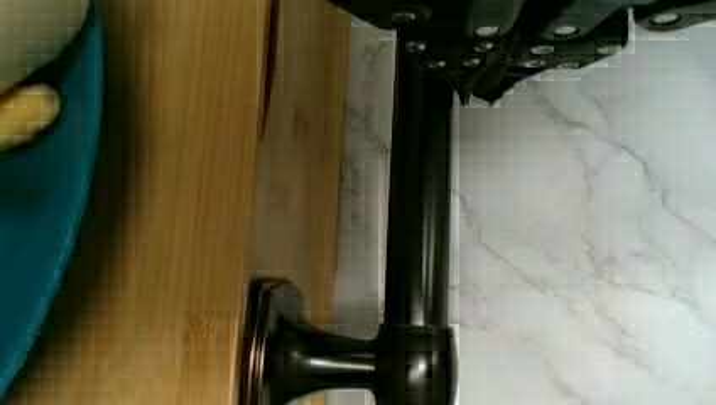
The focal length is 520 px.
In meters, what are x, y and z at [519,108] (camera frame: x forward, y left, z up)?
(0.257, -0.076, 0.044)

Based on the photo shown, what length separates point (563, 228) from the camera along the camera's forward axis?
246 mm

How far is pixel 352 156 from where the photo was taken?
0.866 ft

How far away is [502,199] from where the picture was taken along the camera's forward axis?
0.826ft

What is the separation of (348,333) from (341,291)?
2.0 centimetres

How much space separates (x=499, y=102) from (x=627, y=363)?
0.13m

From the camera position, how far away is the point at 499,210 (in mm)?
251

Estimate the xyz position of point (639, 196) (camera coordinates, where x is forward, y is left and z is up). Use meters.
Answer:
(0.244, -0.127, 0.000)

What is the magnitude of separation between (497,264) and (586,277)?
0.04 meters

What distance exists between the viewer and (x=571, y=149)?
9.88 inches

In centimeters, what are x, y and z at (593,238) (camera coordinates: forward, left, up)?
(24.3, -10.6, -1.9)

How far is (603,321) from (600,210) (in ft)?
0.17

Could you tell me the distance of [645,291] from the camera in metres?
0.24

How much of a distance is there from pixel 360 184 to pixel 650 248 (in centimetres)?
13.8

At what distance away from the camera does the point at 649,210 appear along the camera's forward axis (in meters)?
0.24

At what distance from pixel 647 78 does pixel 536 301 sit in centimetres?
12.0

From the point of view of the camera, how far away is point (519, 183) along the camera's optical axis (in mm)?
252

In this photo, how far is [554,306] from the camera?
241 millimetres
